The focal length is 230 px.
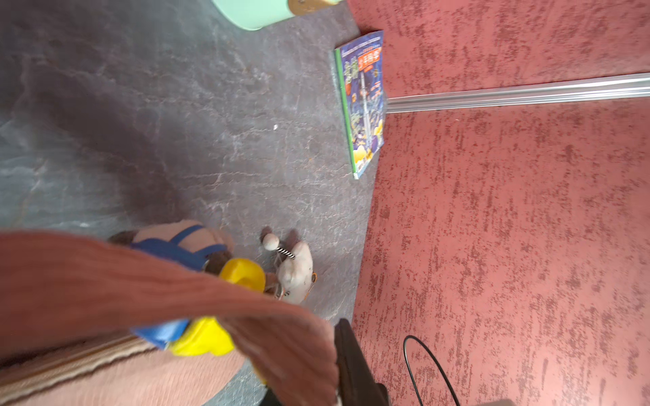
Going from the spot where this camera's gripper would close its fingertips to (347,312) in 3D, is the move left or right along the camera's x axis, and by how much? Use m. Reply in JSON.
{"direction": "right", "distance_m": 0.071}

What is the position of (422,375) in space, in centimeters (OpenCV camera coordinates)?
(27.2, 44.4, 61.9)

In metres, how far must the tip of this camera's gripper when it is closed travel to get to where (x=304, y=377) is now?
0.026

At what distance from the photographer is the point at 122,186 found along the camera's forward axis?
0.176 m

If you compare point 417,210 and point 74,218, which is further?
point 417,210

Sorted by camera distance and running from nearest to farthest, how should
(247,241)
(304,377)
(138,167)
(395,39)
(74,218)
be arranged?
(304,377) → (74,218) → (138,167) → (247,241) → (395,39)

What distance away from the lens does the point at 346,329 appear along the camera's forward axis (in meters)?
0.085

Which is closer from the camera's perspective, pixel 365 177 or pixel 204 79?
pixel 204 79

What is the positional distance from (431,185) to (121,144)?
0.701 metres

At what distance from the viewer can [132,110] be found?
176mm

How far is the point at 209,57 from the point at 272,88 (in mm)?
88

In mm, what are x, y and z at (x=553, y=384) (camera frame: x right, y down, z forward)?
(509, 378, 502)

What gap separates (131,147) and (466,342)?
76.0 centimetres

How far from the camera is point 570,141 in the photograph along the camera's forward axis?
0.553 m

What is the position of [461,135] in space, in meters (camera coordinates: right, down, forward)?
(0.406, -0.180, 0.669)

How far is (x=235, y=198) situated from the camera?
26.9 centimetres

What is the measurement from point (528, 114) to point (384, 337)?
2.285 ft

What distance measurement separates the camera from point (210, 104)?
229 millimetres

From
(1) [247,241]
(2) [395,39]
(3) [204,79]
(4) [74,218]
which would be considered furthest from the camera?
(2) [395,39]

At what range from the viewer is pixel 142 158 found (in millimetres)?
185

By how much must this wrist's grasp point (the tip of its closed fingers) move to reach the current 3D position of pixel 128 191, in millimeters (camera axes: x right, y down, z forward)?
(-154, -58, 85)

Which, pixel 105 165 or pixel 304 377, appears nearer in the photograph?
pixel 304 377

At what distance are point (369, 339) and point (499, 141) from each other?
64.7 centimetres

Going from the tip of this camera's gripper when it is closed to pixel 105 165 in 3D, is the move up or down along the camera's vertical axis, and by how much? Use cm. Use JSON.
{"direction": "up", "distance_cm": 7.5}

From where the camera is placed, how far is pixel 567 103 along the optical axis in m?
0.566

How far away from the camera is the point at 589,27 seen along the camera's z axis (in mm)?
416

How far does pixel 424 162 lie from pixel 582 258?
40.6 cm
